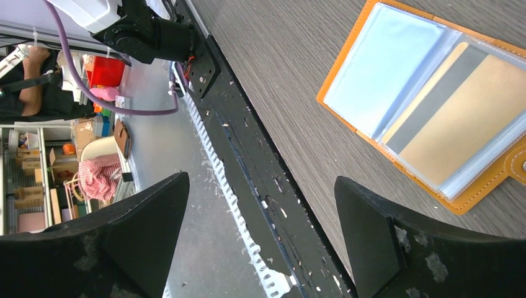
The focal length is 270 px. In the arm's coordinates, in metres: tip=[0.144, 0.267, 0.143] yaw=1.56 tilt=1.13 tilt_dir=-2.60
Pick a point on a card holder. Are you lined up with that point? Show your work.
Card holder: pixel (424, 86)
Going straight down, the gripper lands at: (371, 168)
Offset right in the picture ≈ 0.046 m
Offset up in the picture ≈ 0.063 m
Picture right, in the arm's axes = (cos(yaw), sin(yaw)) = (cos(1.56), sin(1.56)) = (0.011, 1.000)
Picture up, in the arm's axes = (-sin(yaw), cos(yaw)) = (-1.000, 0.011)
Move = offset right · picture right + offset up · picture up = 0.046 · (0.011, 1.000) + 0.063 · (-1.000, 0.011) = (-0.062, 0.047) m
Target = tip + move = (0.144, 0.267) + (-0.062, 0.047) = (0.082, 0.314) m
Distance to move = √((-0.062)² + 0.047²) = 0.078 m
Lined up (within 0.02 m)? 0.078 ≥ 0.02, so no
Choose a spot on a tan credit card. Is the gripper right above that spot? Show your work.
Tan credit card: pixel (468, 102)
Going straight down, the gripper lands at: (371, 168)
Offset right in the picture ≈ 0.072 m
Offset up in the picture ≈ 0.048 m
Picture right, in the arm's axes = (cos(yaw), sin(yaw)) = (cos(1.56), sin(1.56)) = (0.011, 1.000)
Picture up, in the arm's axes = (-sin(yaw), cos(yaw)) = (-1.000, 0.011)
Move = offset right · picture right + offset up · picture up = 0.072 · (0.011, 1.000) + 0.048 · (-1.000, 0.011) = (-0.047, 0.073) m
Target = tip + move = (0.144, 0.267) + (-0.047, 0.073) = (0.097, 0.340) m
Distance to move = √((-0.047)² + 0.073²) = 0.087 m
Lined up (within 0.02 m)? 0.087 ≥ 0.02, so no
